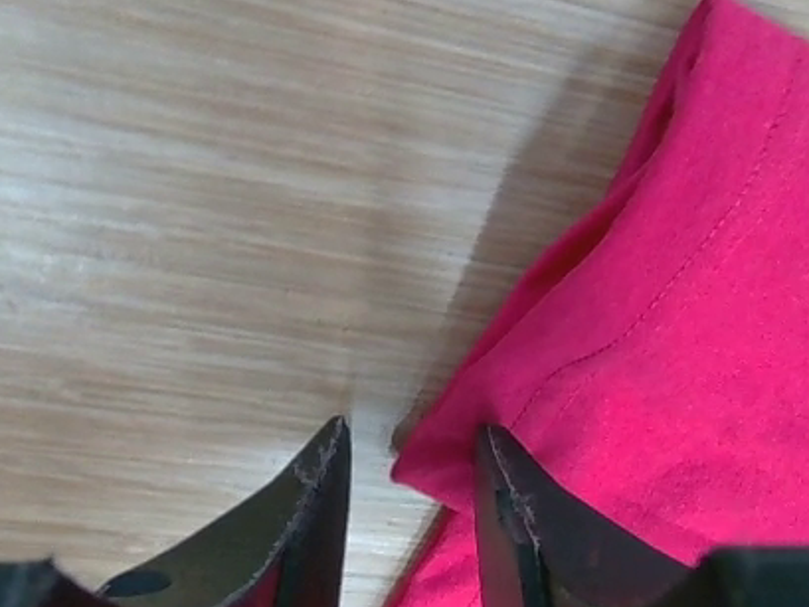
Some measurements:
<question>From the wrist camera, does the red cloth seen at (794, 339) show up left or right of the gripper?</question>
<answer>Right.</answer>
<question>Measured only along the gripper's pointing direction, how far away from the fingertips is the red cloth seen at (794, 339), in m?</question>
<answer>0.014 m.</answer>
